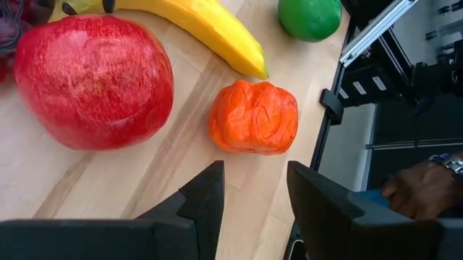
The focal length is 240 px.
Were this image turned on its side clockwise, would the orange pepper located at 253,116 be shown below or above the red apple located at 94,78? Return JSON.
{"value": "below"}
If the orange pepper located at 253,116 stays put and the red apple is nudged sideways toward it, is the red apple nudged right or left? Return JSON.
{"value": "right"}
